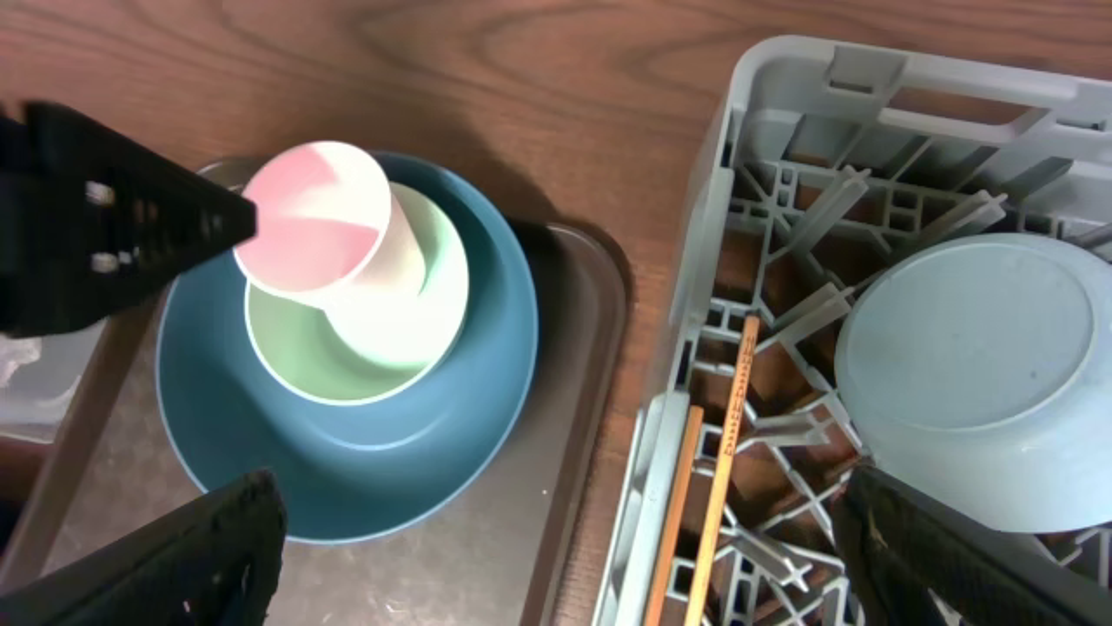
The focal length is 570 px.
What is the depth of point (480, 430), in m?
0.290
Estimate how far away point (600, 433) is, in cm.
30.5
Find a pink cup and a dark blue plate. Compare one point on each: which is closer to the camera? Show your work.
Pink cup: pixel (334, 244), depth ≈ 27.5 cm
Dark blue plate: pixel (372, 463), depth ≈ 31.3 cm
Compare the depths: 27.5 < 31.3
Answer: pink cup
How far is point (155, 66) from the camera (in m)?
0.400
